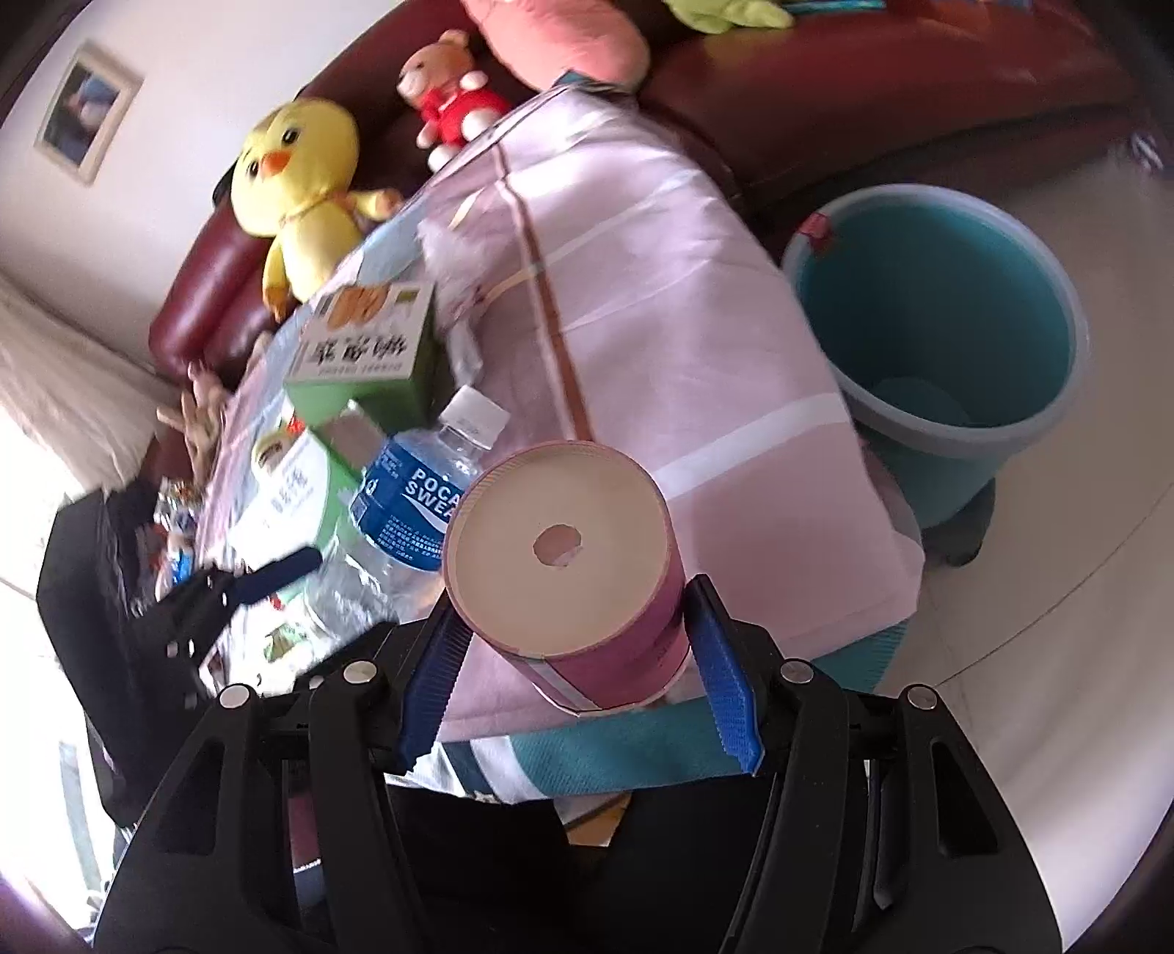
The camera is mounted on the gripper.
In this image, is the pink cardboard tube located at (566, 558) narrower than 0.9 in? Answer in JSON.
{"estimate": false}
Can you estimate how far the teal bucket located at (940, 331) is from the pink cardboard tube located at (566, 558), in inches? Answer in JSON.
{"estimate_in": 17.8}
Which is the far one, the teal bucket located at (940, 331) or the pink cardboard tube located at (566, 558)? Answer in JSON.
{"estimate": "teal bucket"}
